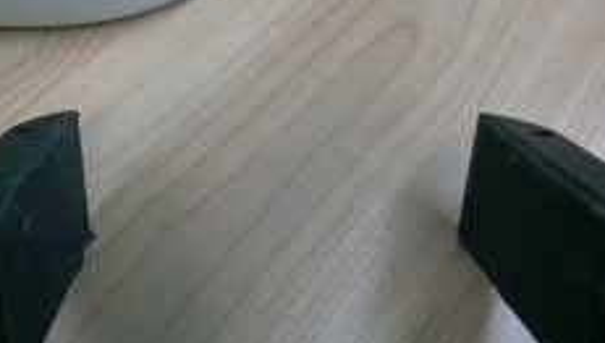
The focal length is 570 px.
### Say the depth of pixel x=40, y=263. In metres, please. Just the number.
0.074

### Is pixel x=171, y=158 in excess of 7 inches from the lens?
no

